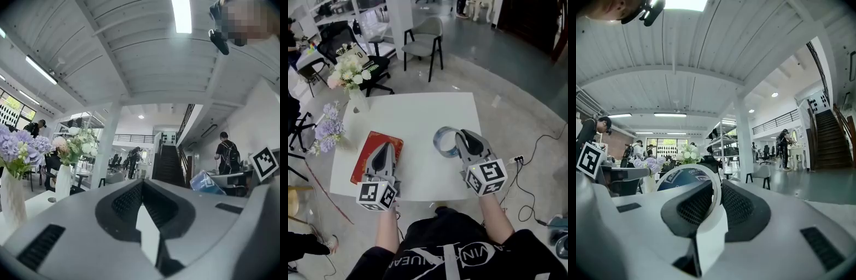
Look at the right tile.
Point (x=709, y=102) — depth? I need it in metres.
Approximately 2.778 metres.
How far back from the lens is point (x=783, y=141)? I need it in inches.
About 97.6 inches.
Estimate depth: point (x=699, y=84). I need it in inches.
The camera is 76.9 inches from point (x=699, y=84).
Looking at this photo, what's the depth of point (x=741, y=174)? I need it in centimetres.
Close to 185.5 centimetres.
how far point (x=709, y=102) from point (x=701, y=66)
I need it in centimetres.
Straight line: 137.6 centimetres.
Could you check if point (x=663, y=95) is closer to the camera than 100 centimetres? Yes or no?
no
